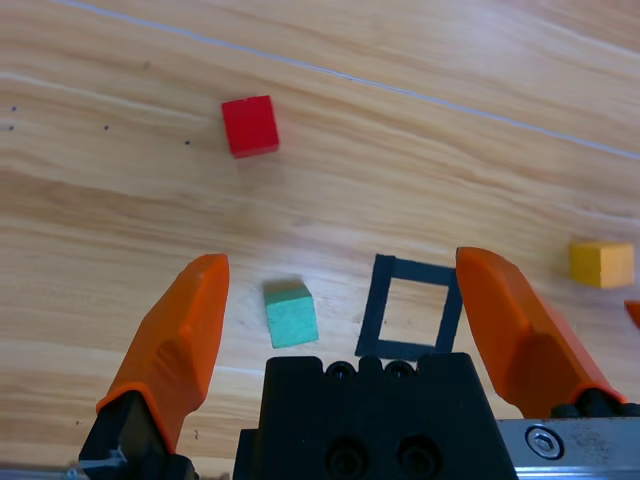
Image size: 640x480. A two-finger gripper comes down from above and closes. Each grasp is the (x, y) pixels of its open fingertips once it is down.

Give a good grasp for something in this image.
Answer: [[588, 220], [595, 300]]

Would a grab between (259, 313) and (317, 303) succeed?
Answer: Yes

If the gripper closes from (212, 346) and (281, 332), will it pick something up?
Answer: No

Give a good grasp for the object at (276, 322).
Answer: [[255, 318], [322, 306]]

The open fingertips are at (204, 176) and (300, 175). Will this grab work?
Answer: No

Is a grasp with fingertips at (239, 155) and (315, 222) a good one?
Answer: No

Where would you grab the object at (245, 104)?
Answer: [[214, 137], [285, 124]]

